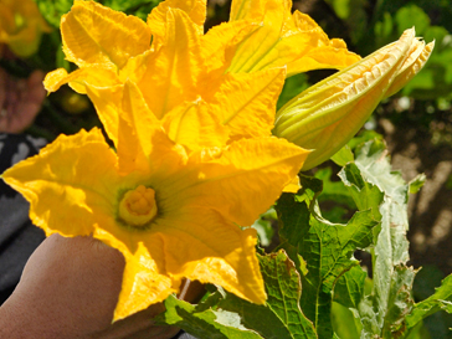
camera to the unopened blossom located at (x=349, y=98) distance pls
Give it in cm. Answer: 55.5cm
